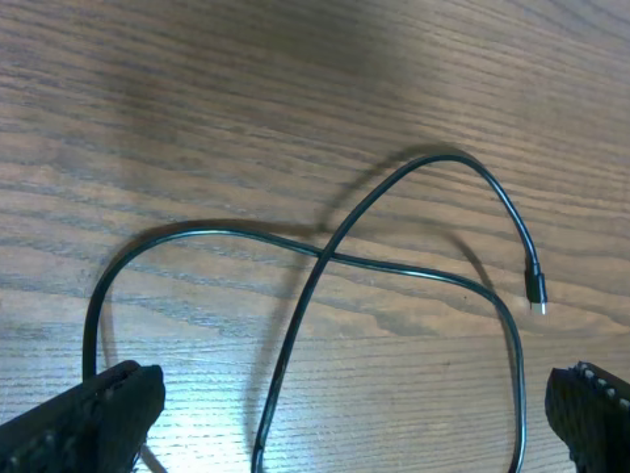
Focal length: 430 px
measured distance pixel [376, 112] to pixel [205, 147] (cm): 9
pixel [173, 346] or pixel [143, 390] farther away: pixel [173, 346]
dist pixel [398, 200] to pixel [173, 346] (cm): 13
